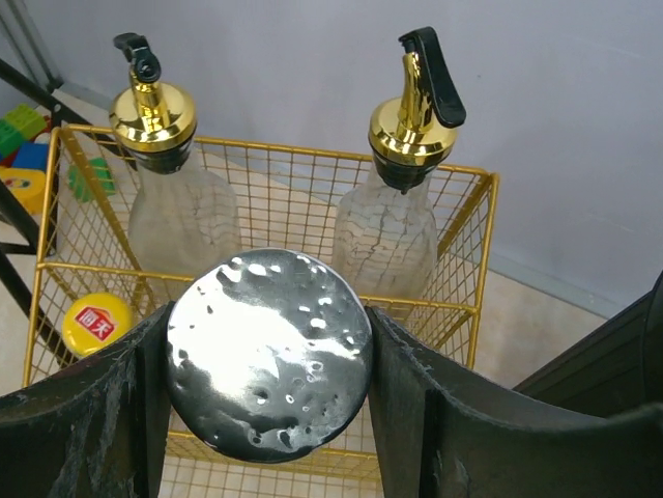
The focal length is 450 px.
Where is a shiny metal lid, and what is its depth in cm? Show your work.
Position in the image: (267, 358)
Edge pixels: (269, 248), (269, 463)
Apparent size = 463 - 248 = 215 px
Actual size ≈ 5.6 cm
Distance from the camera = focal length × actual size / apparent size = 450 × 5.6 / 215 = 11.7 cm
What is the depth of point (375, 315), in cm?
12.9
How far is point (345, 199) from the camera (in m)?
0.244
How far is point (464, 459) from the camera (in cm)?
6.2
